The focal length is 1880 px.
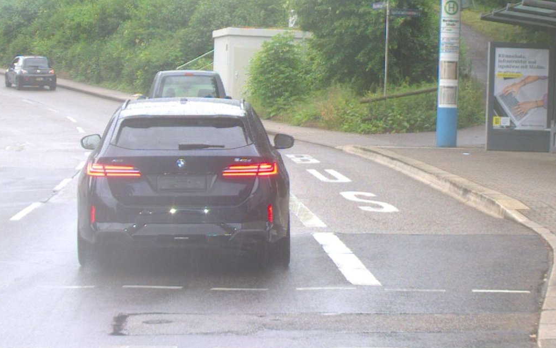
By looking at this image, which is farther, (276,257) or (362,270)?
(362,270)

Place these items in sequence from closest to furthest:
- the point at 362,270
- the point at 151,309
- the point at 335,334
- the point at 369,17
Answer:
the point at 335,334
the point at 151,309
the point at 362,270
the point at 369,17

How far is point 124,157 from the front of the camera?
15552 millimetres

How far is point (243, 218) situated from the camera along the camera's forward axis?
1550cm

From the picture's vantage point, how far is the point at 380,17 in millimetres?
54011

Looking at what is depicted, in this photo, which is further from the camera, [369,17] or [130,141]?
[369,17]

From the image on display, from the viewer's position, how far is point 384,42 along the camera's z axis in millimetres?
54690

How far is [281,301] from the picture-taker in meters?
15.5

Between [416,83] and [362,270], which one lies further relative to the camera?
[416,83]

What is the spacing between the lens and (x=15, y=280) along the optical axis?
15345 mm

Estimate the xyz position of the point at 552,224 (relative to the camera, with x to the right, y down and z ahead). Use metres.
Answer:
(3.27, 0.59, 22.56)

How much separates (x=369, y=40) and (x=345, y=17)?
1.27m

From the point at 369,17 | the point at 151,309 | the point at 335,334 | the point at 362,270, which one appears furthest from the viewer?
the point at 369,17

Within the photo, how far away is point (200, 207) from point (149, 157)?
592 mm

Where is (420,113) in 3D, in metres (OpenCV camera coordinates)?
(3.85, -1.63, 50.91)

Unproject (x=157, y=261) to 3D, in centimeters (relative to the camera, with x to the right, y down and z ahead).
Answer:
(-100, 72, 1551)

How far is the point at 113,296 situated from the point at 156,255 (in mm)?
534

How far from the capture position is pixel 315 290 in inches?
612

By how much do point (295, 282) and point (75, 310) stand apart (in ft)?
6.30

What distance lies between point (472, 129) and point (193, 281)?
92.0ft

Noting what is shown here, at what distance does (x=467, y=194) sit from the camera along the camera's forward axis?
1112 inches

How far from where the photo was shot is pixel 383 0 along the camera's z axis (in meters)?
54.2

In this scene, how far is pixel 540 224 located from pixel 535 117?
17856 mm
